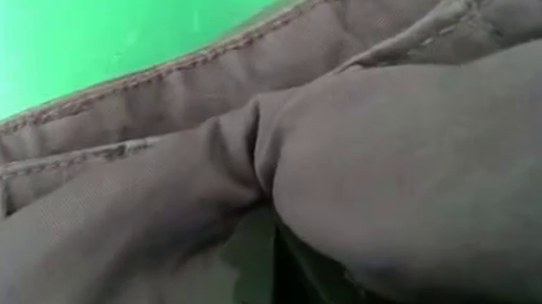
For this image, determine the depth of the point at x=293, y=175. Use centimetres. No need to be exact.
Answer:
9
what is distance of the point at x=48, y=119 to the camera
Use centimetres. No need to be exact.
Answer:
13
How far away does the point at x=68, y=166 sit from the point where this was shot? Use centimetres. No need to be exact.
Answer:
13
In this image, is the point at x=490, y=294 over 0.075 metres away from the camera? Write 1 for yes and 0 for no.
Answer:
0
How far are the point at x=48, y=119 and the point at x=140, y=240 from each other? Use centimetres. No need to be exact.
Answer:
6
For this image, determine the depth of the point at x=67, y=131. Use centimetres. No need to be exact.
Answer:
13
